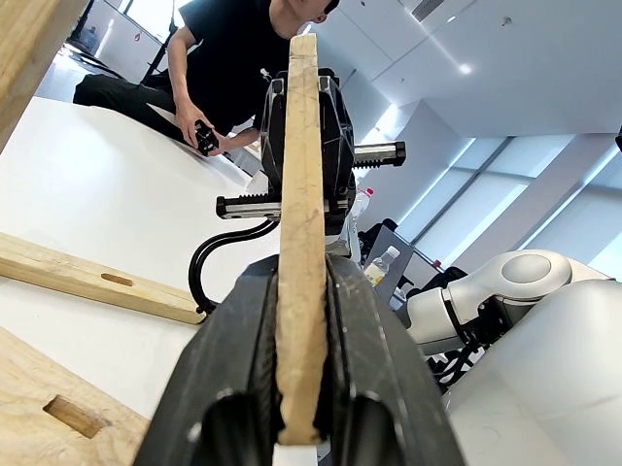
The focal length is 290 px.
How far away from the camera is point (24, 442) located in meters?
0.161

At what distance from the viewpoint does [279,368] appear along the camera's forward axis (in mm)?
63

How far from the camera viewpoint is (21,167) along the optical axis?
390 millimetres

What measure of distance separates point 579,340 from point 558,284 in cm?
6.1

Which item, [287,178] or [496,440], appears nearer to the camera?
[287,178]

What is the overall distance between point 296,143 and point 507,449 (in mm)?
238

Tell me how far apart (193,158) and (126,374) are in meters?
0.905

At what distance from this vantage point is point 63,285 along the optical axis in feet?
0.913

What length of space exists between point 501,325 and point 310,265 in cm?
28.5

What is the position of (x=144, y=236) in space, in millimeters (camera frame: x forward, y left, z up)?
(455, 257, 18)

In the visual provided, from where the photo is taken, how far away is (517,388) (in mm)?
214

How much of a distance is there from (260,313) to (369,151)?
159mm

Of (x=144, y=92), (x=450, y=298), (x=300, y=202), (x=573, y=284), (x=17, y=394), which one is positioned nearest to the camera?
(x=300, y=202)

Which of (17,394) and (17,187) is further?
(17,187)

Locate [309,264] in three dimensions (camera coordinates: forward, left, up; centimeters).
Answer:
(7.3, 0.0, -0.4)

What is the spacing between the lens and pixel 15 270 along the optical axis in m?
0.255

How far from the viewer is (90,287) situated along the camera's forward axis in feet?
0.944

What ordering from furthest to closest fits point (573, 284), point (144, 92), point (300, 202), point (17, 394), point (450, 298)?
point (144, 92)
point (450, 298)
point (573, 284)
point (17, 394)
point (300, 202)

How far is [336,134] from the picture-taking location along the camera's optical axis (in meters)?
0.127

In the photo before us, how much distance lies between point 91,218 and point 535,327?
1.703 feet

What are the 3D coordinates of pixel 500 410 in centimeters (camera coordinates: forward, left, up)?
(21.4, -13.7, -11.8)

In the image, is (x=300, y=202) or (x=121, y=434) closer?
(x=300, y=202)

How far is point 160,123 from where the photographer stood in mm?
1012
